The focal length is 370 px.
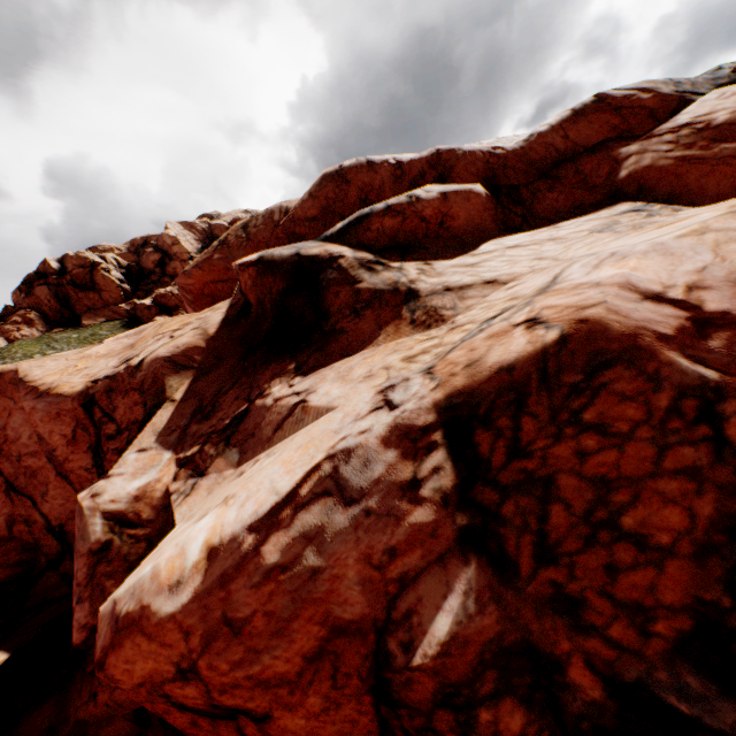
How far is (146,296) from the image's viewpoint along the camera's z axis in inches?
2520

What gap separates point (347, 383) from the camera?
922 centimetres

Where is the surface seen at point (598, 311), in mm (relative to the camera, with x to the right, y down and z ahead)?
(3280, -810, 5234)

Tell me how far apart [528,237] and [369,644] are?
13071 mm

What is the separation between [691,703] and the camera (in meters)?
3.61

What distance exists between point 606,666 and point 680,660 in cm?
69

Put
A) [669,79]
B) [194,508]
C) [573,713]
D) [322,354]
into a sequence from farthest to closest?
[669,79]
[322,354]
[194,508]
[573,713]

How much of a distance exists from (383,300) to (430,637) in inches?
353

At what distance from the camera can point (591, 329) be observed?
16.9ft

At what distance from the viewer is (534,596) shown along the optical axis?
14.9ft

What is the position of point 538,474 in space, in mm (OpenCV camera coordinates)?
(2270, 1414, 4891)

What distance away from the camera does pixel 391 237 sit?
15.0 metres

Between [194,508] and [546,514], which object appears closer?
[546,514]

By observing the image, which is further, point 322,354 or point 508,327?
point 322,354

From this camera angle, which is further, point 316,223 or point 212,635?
point 316,223

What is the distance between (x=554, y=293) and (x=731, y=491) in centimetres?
398

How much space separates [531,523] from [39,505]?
21.2 metres

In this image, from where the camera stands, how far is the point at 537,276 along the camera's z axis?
343 inches

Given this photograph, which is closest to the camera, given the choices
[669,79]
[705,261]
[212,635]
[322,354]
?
[212,635]

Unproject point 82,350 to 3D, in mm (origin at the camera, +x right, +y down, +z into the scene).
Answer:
(-15240, -951, 19625)

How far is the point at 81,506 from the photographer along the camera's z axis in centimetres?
1019

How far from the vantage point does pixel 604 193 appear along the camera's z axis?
1436cm

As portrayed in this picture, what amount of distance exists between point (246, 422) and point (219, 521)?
5092mm
